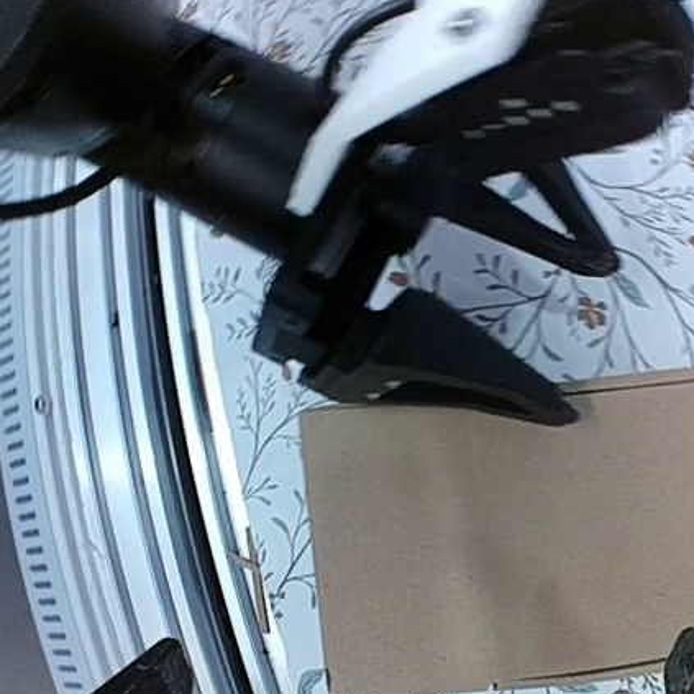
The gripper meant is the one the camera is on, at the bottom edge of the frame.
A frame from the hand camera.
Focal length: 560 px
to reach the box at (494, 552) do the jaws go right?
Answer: yes
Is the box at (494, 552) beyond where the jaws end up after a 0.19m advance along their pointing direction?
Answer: no
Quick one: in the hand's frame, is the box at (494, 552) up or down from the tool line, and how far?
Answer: down by 0.043m
